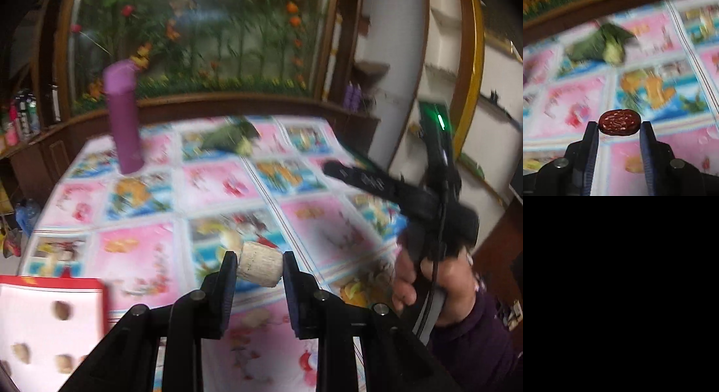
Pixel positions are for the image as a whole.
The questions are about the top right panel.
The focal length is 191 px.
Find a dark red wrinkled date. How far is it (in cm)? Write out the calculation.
Pixel: (618, 122)
Edge pixels: (598, 122), (641, 122)
Size in the image = 641 - 598 = 43 px
Physical size ≈ 2.8 cm
Depth = focal length · physical size / size in the image = 191 · 2.8 / 43 = 12.4 cm
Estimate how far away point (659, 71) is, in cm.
30.3
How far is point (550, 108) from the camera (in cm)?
31.3
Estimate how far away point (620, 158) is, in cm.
19.9
